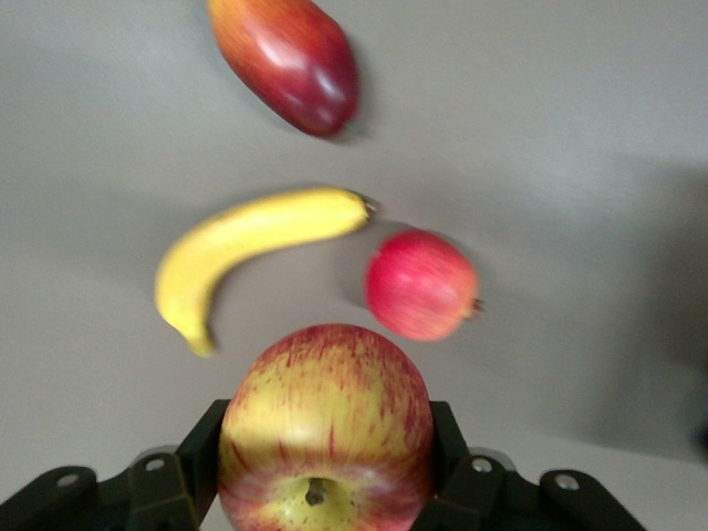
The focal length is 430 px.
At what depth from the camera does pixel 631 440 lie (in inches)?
15.65

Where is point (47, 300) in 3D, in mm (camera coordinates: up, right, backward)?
(-25, -263, -360)

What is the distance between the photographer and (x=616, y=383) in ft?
1.243

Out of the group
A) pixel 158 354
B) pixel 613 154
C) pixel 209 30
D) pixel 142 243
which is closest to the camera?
pixel 209 30

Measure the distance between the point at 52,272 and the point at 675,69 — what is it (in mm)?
502

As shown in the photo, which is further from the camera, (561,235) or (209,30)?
(561,235)

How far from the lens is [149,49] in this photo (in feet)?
0.990

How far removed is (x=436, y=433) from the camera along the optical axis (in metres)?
0.133

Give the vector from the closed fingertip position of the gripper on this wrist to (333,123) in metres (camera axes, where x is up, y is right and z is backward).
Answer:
(0.157, -0.005, -0.110)

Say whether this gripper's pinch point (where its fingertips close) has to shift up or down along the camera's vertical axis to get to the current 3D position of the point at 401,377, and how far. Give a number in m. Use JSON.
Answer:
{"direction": "up", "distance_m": 0.028}

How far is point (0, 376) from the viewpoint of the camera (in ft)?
1.254

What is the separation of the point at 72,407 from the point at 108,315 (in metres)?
0.105

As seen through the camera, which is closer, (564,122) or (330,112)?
(330,112)

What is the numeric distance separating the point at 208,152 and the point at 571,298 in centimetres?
31.3

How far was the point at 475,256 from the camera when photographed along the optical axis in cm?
34.5

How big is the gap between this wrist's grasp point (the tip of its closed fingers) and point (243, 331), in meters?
0.221

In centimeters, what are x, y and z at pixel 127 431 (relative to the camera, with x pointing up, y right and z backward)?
(-15.2, -21.6, -39.9)

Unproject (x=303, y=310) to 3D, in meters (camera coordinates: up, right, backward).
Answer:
(-0.034, -0.045, -0.361)

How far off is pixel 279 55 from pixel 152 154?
137 mm

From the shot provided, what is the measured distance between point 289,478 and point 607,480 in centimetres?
41.8

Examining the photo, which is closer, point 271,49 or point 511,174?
point 271,49

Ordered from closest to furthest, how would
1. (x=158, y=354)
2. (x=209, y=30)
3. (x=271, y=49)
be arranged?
(x=271, y=49) → (x=209, y=30) → (x=158, y=354)

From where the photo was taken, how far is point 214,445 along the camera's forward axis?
13.1 cm

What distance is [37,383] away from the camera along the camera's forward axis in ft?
1.260

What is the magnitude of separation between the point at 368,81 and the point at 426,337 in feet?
0.615

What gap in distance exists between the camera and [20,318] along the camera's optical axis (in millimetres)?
365

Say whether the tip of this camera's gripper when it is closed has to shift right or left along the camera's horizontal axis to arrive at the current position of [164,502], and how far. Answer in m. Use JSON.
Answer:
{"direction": "left", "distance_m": 0.030}
